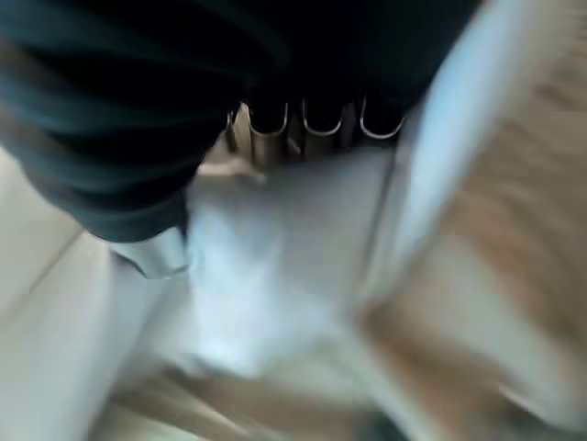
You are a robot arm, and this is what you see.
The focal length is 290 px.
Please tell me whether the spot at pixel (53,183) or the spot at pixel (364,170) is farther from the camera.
The spot at pixel (364,170)
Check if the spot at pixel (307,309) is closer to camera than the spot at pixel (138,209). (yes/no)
No
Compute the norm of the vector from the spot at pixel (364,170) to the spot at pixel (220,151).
2.1 inches
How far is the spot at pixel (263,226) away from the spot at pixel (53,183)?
2.4 inches
